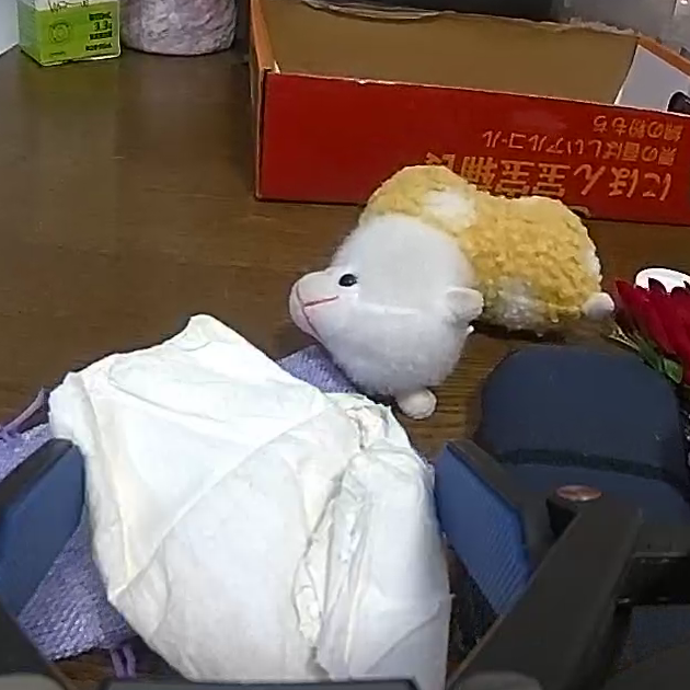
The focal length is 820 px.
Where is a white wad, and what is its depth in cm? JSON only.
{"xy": [267, 513], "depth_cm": 13.6}
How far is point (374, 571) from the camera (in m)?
0.126
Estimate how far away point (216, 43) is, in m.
0.697
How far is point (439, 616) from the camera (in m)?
0.124
